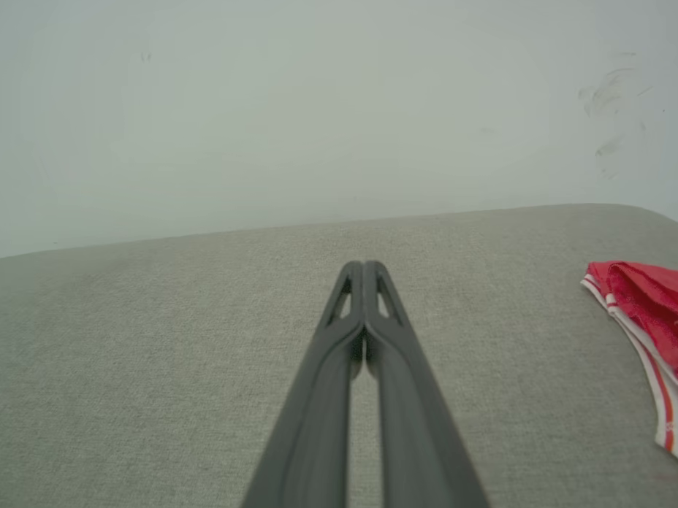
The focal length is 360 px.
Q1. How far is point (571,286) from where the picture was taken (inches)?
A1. ~11.8 inches

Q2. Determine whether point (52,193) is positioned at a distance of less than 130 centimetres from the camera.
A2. yes

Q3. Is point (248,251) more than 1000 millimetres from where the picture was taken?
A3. no

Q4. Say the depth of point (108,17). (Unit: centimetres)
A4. ~57.6 centimetres

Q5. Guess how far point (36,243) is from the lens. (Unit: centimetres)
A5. ~82.2 centimetres

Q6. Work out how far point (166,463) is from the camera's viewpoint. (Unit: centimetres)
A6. ~21.8 centimetres

